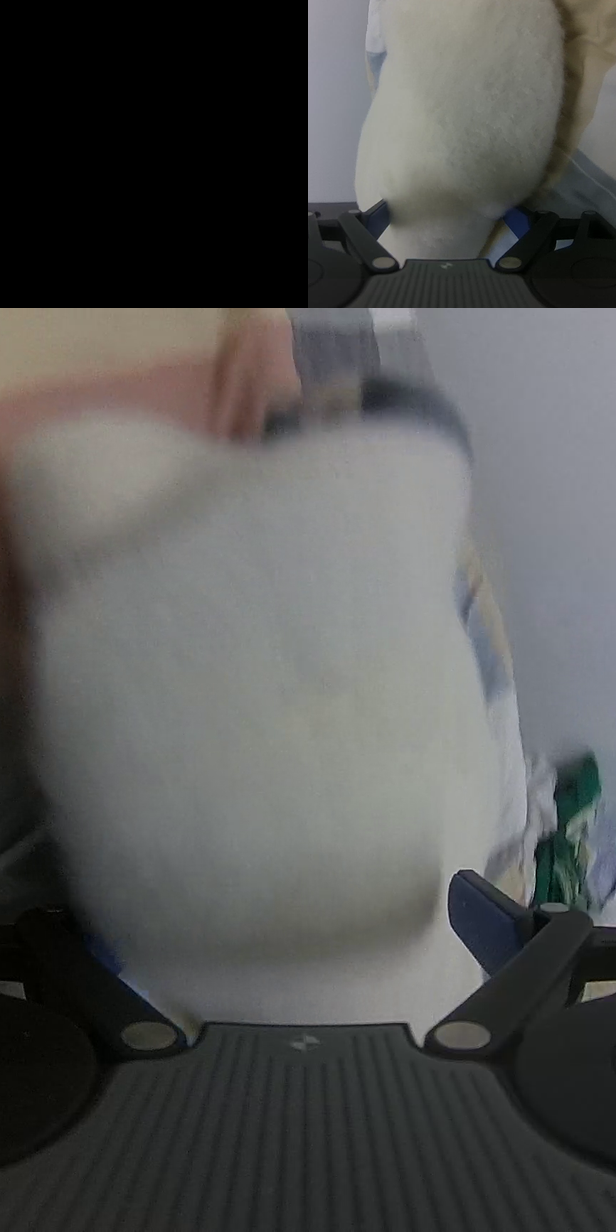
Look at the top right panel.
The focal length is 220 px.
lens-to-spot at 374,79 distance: 51.3 cm.
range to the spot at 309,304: 3.3 cm.
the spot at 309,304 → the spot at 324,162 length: 135.0 cm.
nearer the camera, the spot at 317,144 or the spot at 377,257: The spot at 377,257.
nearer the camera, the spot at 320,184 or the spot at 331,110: The spot at 331,110.
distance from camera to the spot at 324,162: 112.5 cm.
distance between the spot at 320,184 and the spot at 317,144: 30.3 cm.
